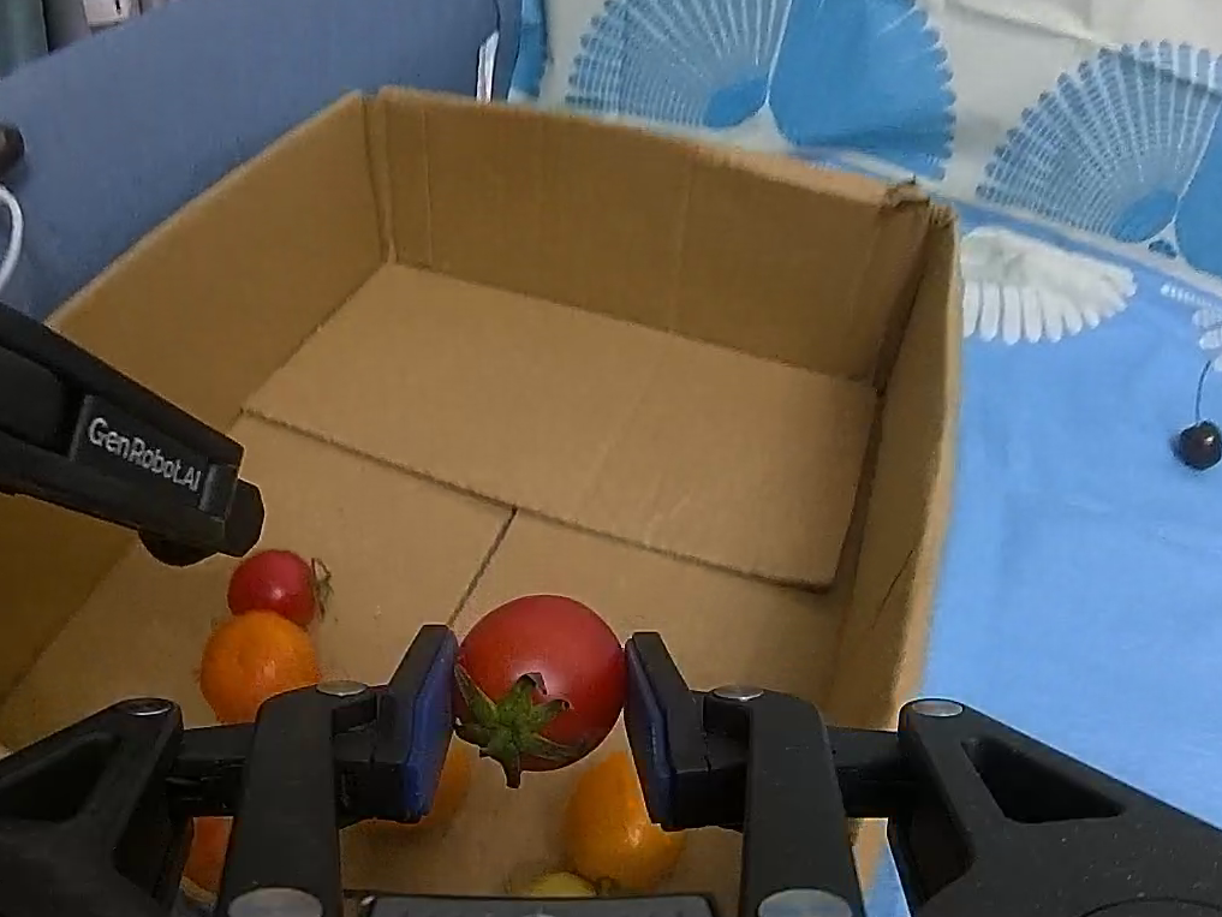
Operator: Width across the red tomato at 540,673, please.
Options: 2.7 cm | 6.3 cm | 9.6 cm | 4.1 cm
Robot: 2.7 cm
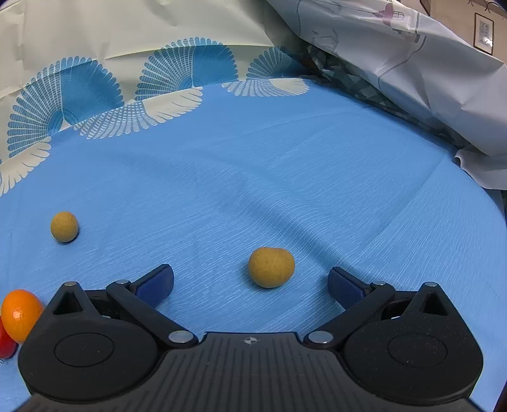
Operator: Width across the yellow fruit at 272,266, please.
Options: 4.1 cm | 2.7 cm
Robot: 2.7 cm
